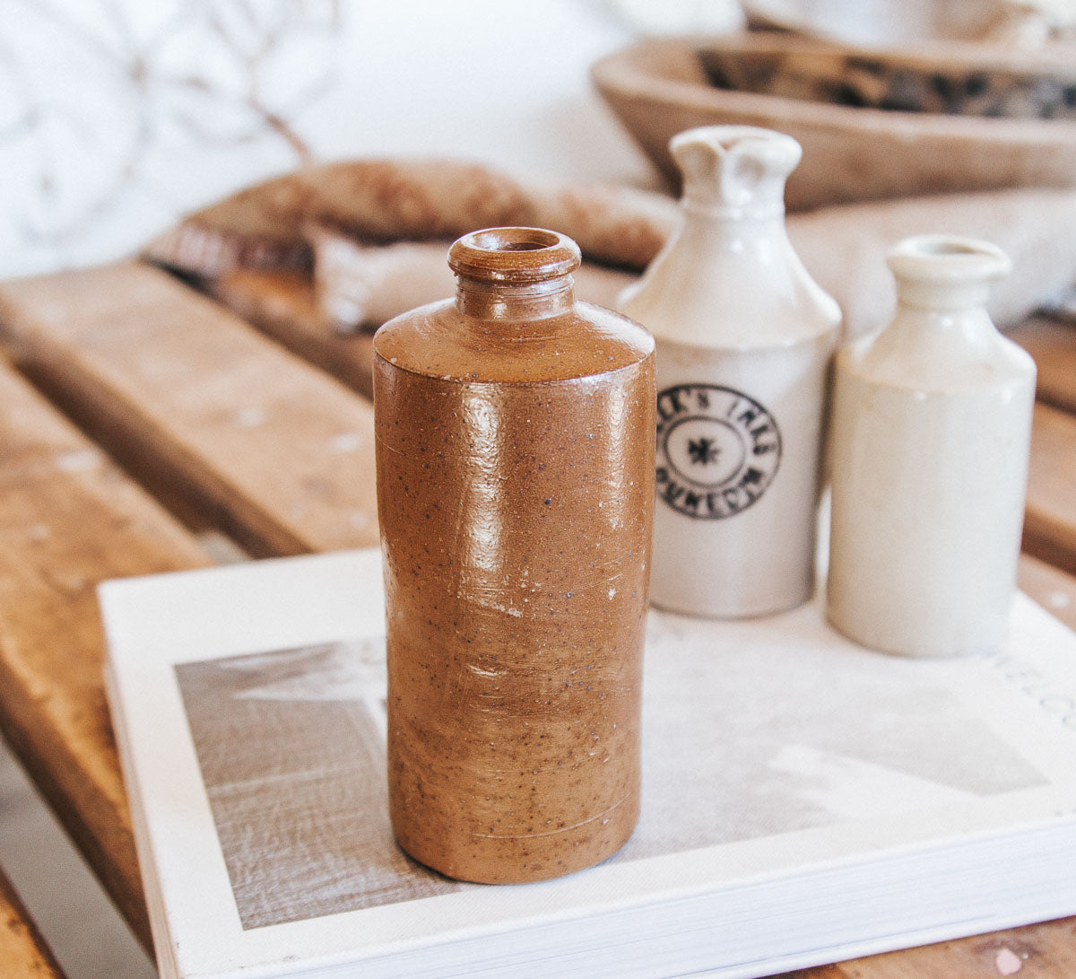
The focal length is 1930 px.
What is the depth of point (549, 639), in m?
0.455
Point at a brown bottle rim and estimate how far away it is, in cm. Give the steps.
Location: (513, 256)
Edge pixels: (448, 256), (580, 254)
Size in pixels = √((580 − 448)² + (256 − 254)²) = 132 px
True size ≈ 3.1 cm
Depth = focal length × true size / size in pixels = 1930 × 3.1 / 132 = 45.3 cm
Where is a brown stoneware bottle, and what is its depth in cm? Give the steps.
Location: (513, 561)
Edge pixels: (513, 232), (513, 878)
Size in pixels = 878 − 232 = 646 px
True size ≈ 15.2 cm
Depth = focal length × true size / size in pixels = 1930 × 15.2 / 646 = 45.4 cm
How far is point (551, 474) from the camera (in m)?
0.442
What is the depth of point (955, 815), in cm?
49.5
